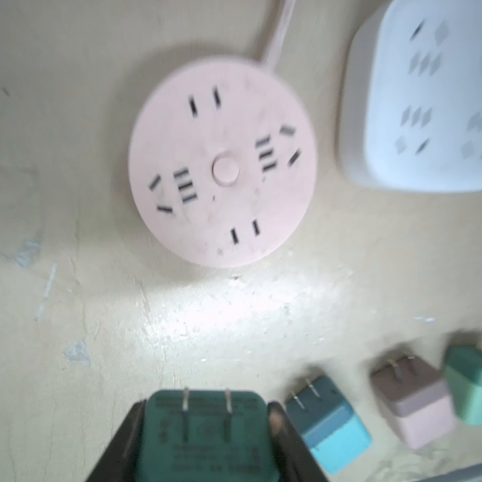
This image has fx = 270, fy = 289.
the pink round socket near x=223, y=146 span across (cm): 9.9
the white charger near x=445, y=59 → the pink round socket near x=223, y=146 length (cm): 12.6
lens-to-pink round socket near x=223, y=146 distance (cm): 13.9
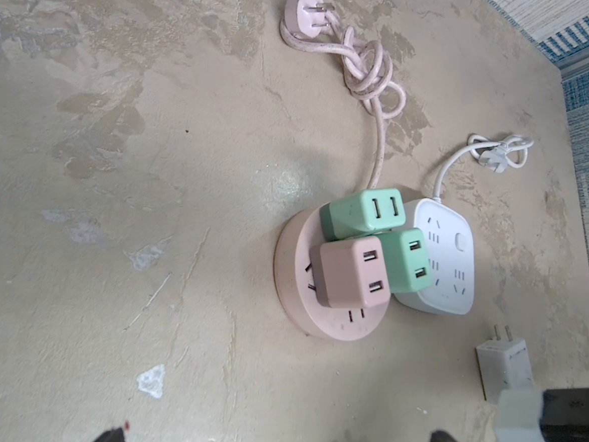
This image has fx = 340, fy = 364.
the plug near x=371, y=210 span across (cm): 2.6
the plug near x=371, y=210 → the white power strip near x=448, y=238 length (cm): 16.2
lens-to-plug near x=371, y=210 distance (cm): 21.9
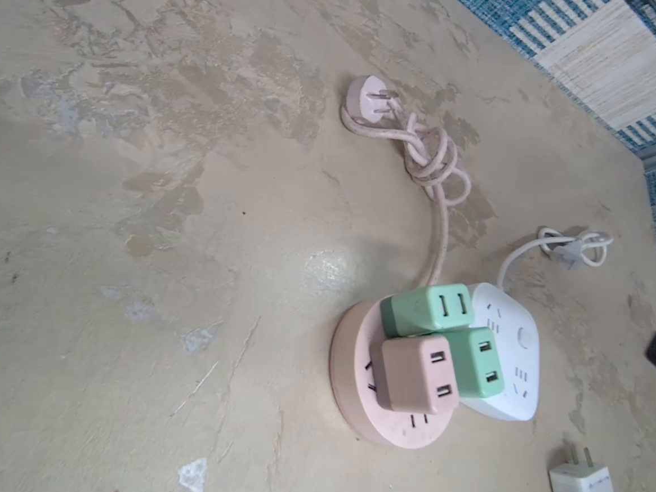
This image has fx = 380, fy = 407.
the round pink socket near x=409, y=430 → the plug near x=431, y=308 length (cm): 8.6
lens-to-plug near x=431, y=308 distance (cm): 22.9
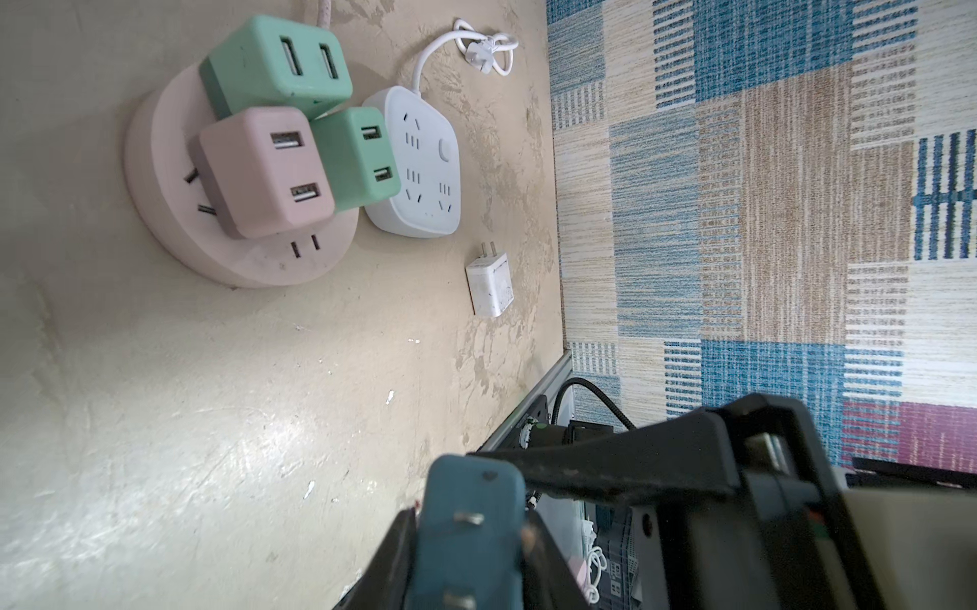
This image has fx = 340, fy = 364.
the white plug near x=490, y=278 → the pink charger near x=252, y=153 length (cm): 26.9
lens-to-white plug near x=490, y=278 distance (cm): 36.8
